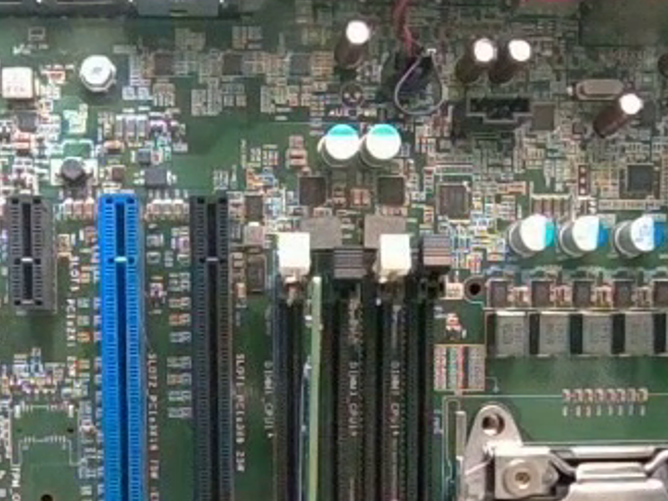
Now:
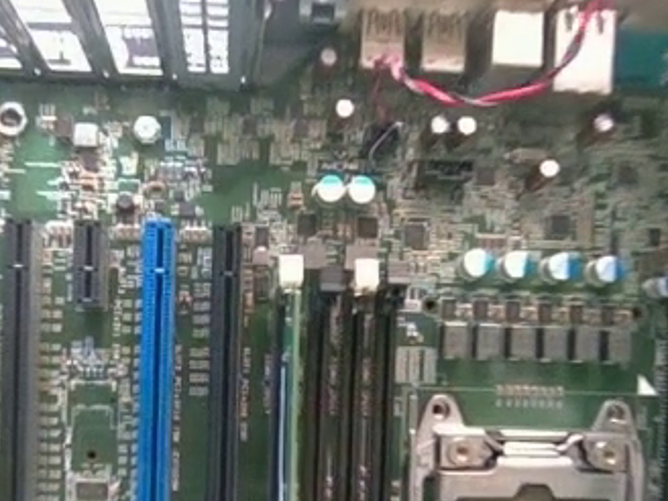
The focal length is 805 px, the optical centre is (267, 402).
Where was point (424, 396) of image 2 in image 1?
[471, 407]
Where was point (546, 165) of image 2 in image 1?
[626, 100]
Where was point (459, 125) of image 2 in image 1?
[510, 50]
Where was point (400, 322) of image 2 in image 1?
[437, 314]
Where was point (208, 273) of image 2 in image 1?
[186, 260]
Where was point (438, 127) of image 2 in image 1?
[483, 53]
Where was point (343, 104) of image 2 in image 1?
[355, 28]
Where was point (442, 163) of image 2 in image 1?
[488, 103]
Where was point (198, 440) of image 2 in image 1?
[182, 476]
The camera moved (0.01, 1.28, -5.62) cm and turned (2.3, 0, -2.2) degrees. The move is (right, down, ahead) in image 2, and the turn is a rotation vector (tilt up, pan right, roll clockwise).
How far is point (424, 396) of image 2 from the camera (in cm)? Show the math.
Same point in image 1: (471, 407)
Lens distortion: small
Without the rotation = (471, 407) rotated by (-2.3, 0, 2.2) degrees = (470, 447)
Disparity in y = 447 - 396 = 51 px
Pixels from centre = 447 - 402 = 45 px
Depth = (focal length × move down - pixels from centre × move ahead) / disparity = (805 × 1.28 - 45 × (-5.62)) / 51 = (1030.4 - (-252.9)) / 51 = 1283.3 / 51 = 25.2 cm
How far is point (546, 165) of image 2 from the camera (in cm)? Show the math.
Same point in image 1: (626, 100)
Lens distortion: small
Without the rotation = (626, 100) rotated by (-2.3, 0, 2.2) degrees = (632, 150)
Disparity in x = 632 - 546 = 86 px
Pixels from centre = 632 - 267 = 365 px
Depth = (focal length × move right - pixels from centre × move ahead) / disparity = (805 × 0.01 - 365 × (-5.62)) / 86 = (8.05 - (-2051.3)) / 86 = 2059.35 / 86 = 23.9 cm
